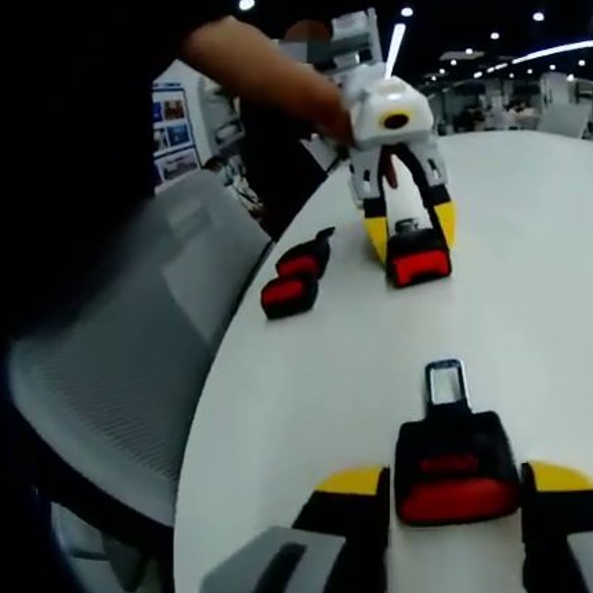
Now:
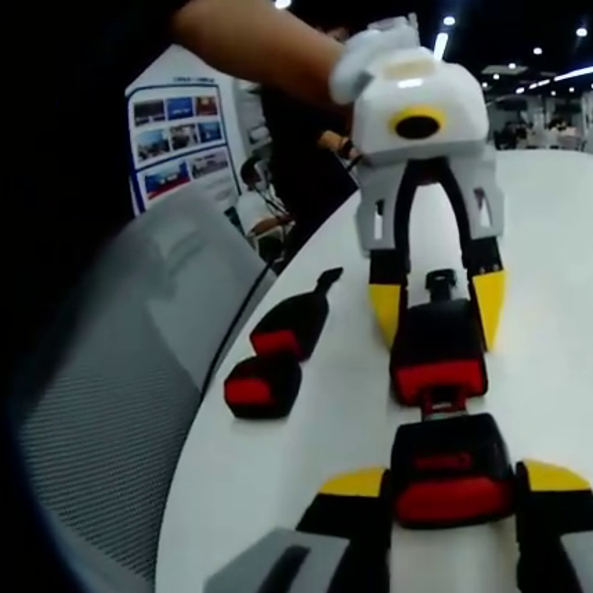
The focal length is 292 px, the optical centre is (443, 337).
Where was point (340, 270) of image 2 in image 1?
[333, 228]
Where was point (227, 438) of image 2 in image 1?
[260, 338]
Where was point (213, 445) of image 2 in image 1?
[247, 345]
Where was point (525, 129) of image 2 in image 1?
[483, 112]
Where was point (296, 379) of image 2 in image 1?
[315, 287]
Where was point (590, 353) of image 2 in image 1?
[520, 252]
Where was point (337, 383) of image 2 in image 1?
[346, 286]
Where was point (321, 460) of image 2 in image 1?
[341, 324]
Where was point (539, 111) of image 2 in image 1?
[497, 93]
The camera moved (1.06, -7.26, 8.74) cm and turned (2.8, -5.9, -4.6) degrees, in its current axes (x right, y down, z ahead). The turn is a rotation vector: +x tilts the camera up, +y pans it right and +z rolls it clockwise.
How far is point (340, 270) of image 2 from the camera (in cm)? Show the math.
In image 1: (333, 228)
Lens distortion: too large to triangulate
Depth ≈ 31.8 cm
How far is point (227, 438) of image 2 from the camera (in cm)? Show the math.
In image 1: (260, 338)
Lens distortion: too large to triangulate
Depth ≈ 15.4 cm
